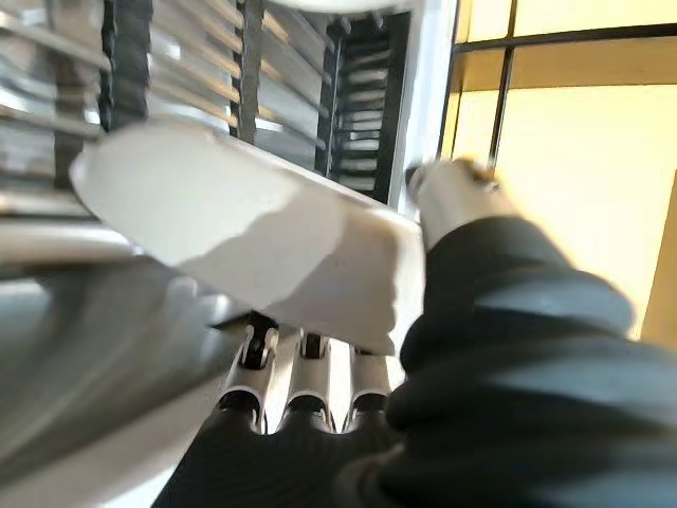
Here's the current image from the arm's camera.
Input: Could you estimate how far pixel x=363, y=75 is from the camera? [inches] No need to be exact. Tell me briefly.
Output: From the lens, pixel x=363, y=75 is about 12in away.
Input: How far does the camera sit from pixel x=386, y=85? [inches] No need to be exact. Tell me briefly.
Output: The depth of pixel x=386, y=85 is 12in.
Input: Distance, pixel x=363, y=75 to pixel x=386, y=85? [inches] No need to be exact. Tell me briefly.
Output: The 3D distance between pixel x=363, y=75 and pixel x=386, y=85 comes to 1in.
